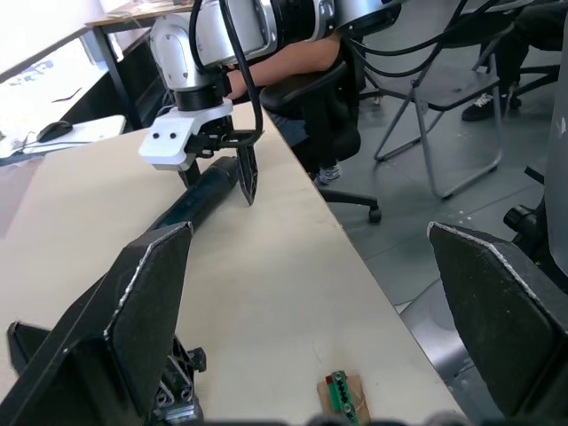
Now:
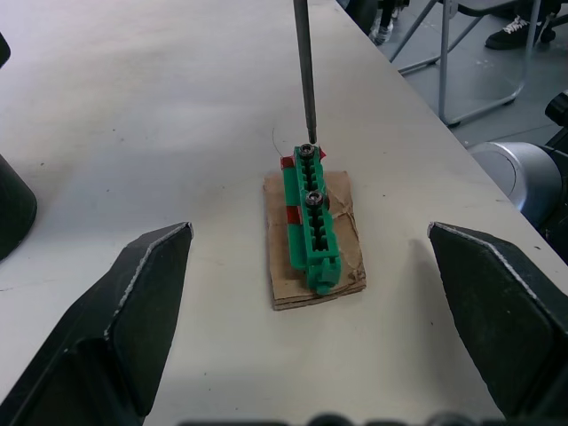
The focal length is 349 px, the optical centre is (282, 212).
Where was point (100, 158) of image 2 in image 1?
[229, 373]
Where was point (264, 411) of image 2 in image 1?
out of view
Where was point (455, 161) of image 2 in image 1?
[415, 355]
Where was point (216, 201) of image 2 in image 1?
[297, 398]
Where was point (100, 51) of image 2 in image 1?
[201, 282]
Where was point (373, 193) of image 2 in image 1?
[375, 384]
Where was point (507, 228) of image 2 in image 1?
[442, 400]
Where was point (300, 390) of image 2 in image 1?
out of view
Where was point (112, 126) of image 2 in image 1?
[228, 347]
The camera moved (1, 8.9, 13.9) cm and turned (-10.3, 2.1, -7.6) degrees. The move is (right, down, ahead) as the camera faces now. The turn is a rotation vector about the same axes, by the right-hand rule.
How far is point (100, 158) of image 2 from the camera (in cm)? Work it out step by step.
Match in image 1: (229, 373)
Lens distortion: small
Without the rotation = (229, 373) rotated by (10.3, -2.1, 7.6) degrees = (204, 294)
Parallax in y = 294 - 158 = 136 px
Pixels from centre = 294 - 212 = 82 px
Depth = (focal length × move down - pixels from centre × move ahead) / parallax = (349 × 8.9 - 82 × 13.9) / 136 = (3106.1 - 1139.8) / 136 = 1966.3 / 136 = 14.5 cm
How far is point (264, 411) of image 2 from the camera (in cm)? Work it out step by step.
Match in image 1: out of view, so can't triangulate
Depth by eye ≈ 8.0 cm
